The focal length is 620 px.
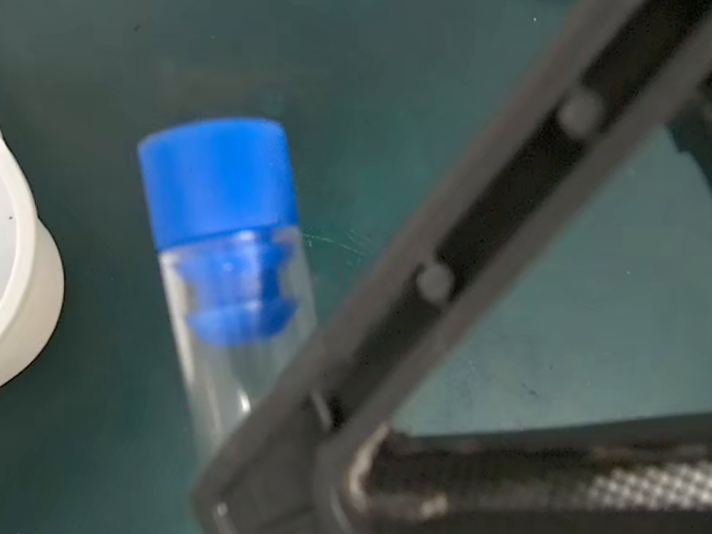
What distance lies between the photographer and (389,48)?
306mm

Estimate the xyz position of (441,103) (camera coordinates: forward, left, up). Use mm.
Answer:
(301, -40, 71)

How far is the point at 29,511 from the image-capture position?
23.5 centimetres

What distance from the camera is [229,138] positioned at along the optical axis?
0.06 meters

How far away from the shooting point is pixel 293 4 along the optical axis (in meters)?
0.31

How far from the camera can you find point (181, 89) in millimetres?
290

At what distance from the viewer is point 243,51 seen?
0.30 m

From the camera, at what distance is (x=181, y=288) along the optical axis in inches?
2.52

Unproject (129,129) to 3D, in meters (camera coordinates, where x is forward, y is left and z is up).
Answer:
(0.282, 0.102, 0.057)

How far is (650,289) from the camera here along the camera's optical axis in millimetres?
284

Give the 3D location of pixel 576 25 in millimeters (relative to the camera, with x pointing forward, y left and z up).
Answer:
(46, -16, 16)

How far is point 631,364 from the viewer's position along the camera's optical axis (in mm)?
274
